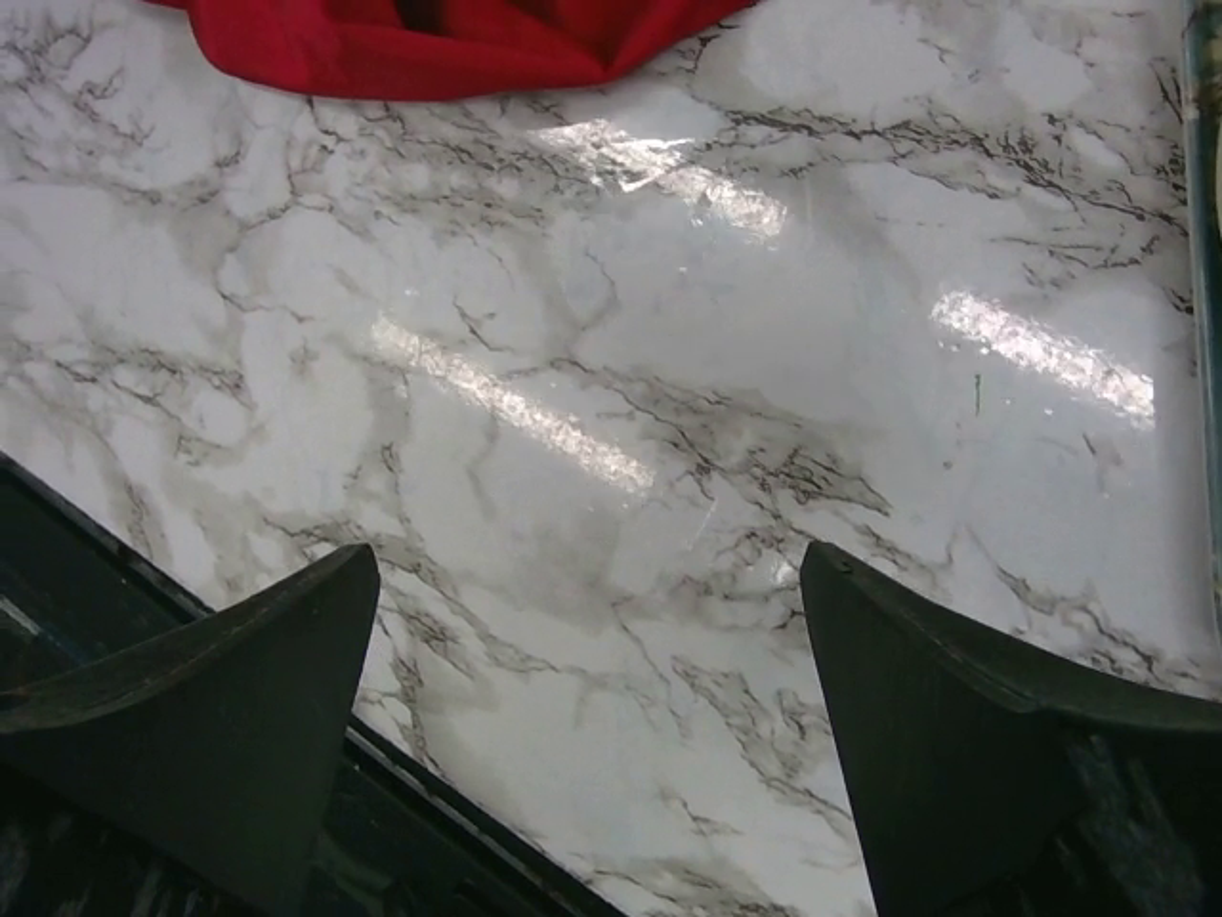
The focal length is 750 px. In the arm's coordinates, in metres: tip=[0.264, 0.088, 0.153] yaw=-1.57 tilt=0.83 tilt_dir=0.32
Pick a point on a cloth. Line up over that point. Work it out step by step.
Cloth: at (350, 48)
Going straight down, the gripper lands at: (719, 480)
Error right in the image ≈ -0.120 m
Error up in the image ≈ 0.153 m
Image right, in the arm's axes = (cos(yaw), sin(yaw)) = (cos(-1.57), sin(-1.57)) = (0.001, -1.000)
Image up, in the arm's axes = (-sin(yaw), cos(yaw)) = (1.000, 0.001)
Move = error right × image right + error up × image up = -0.120 × (0.001, -1.000) + 0.153 × (1.000, 0.001) = (0.153, 0.120) m
Target = tip + move = (0.264, 0.088) + (0.153, 0.120) = (0.417, 0.208) m
Length of the move = √(0.153² + 0.120²) = 0.194 m
Lined up already (within 0.02 m)? 0.194 ≥ 0.02, so no
